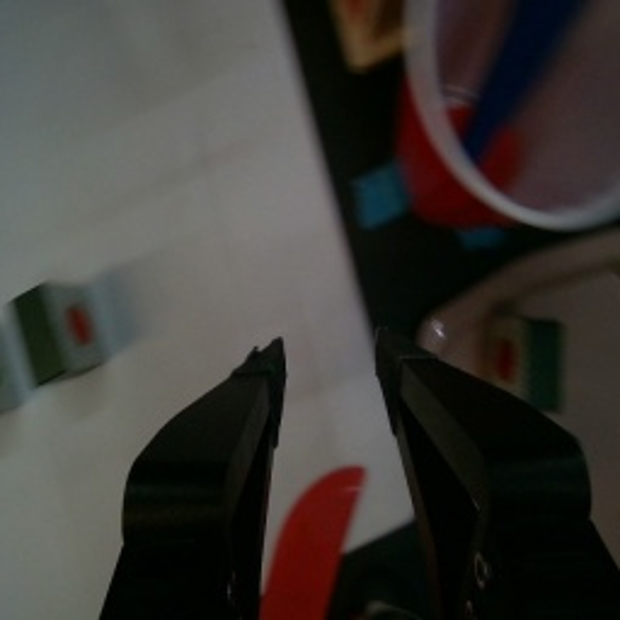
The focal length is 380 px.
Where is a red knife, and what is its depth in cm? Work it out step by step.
Location: (316, 521)
Opposite edges: (279, 533), (340, 550)
Span in the image = √((340 - 279)² + (550 - 533)²) = 63 px
Actual span ≈ 3.7 cm
Distance = focal length · actual span / span in the image = 380 · 3.7 / 63 = 22.3 cm
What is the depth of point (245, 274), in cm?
22.9
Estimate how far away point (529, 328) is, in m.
0.203
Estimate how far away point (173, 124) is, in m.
0.230
